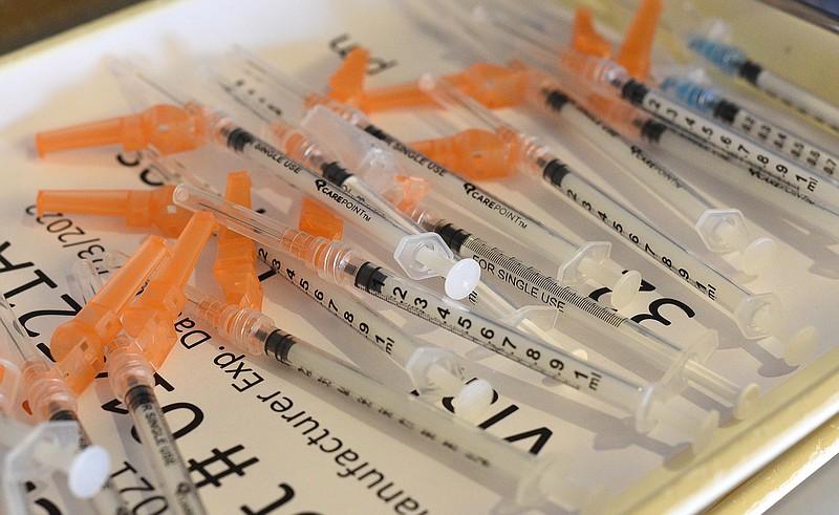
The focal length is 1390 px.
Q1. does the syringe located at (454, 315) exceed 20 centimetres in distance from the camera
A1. yes

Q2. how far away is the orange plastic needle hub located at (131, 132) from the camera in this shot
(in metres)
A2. ~0.38 metres

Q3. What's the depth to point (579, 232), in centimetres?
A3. ~36 centimetres

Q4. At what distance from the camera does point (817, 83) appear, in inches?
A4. ~16 inches

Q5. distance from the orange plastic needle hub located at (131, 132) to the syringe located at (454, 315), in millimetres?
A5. ~117 millimetres

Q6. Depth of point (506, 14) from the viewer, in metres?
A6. ~0.43 metres

